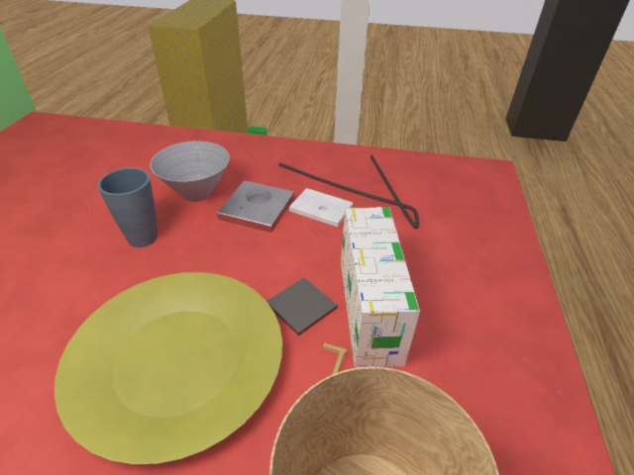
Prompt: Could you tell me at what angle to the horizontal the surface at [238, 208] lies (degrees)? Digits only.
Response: 1

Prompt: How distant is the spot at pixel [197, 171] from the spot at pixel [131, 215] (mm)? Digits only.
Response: 171

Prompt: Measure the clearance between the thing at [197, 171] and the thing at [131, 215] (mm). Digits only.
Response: 33

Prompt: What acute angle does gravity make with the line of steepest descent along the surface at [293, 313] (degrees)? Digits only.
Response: 90

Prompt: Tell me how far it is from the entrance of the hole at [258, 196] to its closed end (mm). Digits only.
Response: 9

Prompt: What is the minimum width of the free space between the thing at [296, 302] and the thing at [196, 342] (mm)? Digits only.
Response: 14

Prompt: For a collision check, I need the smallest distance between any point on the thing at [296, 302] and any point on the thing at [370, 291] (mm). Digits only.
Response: 11

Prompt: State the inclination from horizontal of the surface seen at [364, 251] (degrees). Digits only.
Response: 0

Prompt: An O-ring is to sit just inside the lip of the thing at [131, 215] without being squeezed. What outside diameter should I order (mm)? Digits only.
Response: 54

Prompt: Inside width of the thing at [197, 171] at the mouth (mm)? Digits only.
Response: 109

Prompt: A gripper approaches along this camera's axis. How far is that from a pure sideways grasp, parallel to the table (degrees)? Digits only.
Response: 41

